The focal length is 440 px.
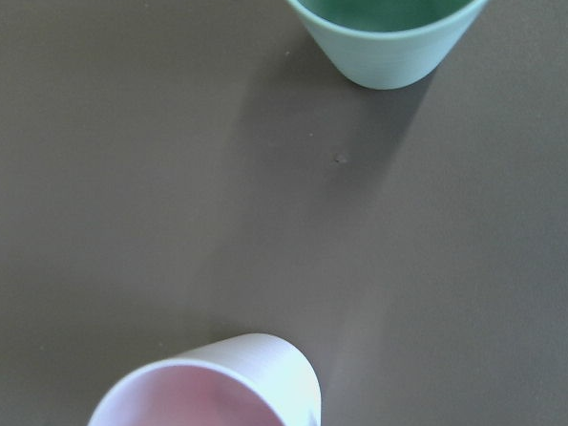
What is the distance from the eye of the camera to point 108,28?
9.40 inches

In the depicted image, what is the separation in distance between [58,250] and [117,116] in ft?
0.264

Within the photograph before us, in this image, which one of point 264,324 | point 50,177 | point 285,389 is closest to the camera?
point 285,389

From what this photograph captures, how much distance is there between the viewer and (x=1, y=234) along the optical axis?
251 millimetres

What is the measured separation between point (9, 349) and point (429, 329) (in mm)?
226

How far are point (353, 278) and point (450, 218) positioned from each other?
0.051 meters

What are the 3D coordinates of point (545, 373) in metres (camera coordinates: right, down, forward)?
(0.110, 0.068, 0.185)

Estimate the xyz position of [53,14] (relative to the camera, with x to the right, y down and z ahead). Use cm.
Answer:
(-12.9, -11.1, 24.7)

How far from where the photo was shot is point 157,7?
23.2 cm

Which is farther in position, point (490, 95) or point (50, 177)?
point (50, 177)

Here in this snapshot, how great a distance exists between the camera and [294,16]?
0.706 ft

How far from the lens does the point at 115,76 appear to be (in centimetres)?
23.7

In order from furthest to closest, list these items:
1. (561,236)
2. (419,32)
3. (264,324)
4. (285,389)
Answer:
(264,324), (561,236), (285,389), (419,32)

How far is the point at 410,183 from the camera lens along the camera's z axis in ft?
0.657

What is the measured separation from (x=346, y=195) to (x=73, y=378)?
17.5 centimetres

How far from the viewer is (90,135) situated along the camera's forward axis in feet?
0.785

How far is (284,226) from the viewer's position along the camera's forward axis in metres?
0.213

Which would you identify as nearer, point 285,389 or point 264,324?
point 285,389

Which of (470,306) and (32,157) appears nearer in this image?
(470,306)

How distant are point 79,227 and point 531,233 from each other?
0.728 ft

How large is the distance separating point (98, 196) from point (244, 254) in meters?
0.088

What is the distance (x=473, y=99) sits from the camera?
0.195 metres

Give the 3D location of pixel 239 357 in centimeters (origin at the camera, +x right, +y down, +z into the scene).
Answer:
(-1.7, 5.4, 16.6)
